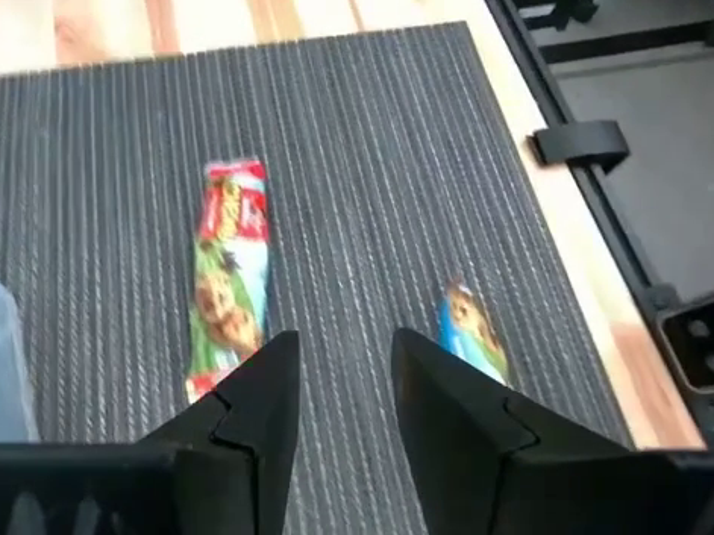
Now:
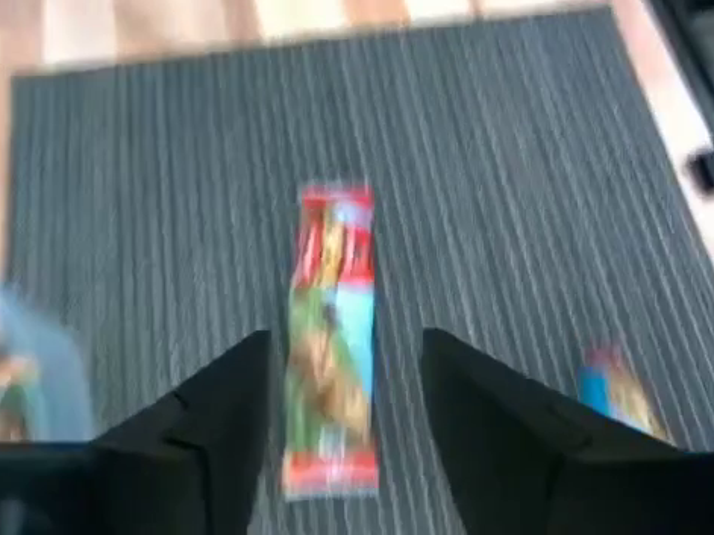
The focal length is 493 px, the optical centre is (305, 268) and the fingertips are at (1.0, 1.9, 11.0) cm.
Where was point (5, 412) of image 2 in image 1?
out of view
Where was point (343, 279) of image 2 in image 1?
[241, 232]
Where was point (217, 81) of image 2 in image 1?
[141, 82]
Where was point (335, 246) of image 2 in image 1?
[235, 206]
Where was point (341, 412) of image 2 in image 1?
[236, 336]
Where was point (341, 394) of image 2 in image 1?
[236, 322]
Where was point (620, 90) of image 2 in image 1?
[474, 86]
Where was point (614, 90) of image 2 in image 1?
[469, 86]
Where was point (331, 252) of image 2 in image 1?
[231, 211]
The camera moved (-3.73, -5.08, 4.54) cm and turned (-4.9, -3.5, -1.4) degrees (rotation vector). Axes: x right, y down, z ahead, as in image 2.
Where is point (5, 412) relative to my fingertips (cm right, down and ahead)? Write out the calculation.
Same point in image 1: out of view, so can't triangulate
Depth by eye ≈ 22.9 cm
Right of the camera ≈ -14.1 cm
Down from the camera ≈ 6.8 cm
From the fingertips = (right, down, depth) - fingertips = (-14.1, 6.8, 22.9) - (1.0, 1.9, 11.0) = (-15.1, 4.9, 11.9) cm
Between the fingers? no
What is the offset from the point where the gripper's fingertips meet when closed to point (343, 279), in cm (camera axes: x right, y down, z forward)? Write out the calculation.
Same point in image 1: (241, 232)
Lens distortion: small
Corrected for the turn = (241, 232) rotated by (4.9, 3.5, 1.4) degrees = (272, 188)
Parallax in y = 188 - 279 = -91 px
Pixels from centre = 188 - 268 = -80 px
Depth = (focal length × move down - pixels from centre × move ahead) / parallax = (493 × (-5.08) - (-80) × 4.54) / (-91) = (-2504.44 - (-363.2)) / (-91) = -2141.24 / (-91) = 23.5 cm
Right of the camera = (x - centre x) × depth / focal length = (343 - 305) × 23.5 / 493 = 1.8 cm
Down from the camera = (y - centre y) × depth / focal length = (279 - 268) × 23.5 / 493 = 0.5 cm
From the fingertips = (right, down, depth) - fingertips = (1.8, 0.5, 23.5) - (1.0, 1.9, 11.0) = (0.8, -1.4, 12.5) cm
Between the fingers? no
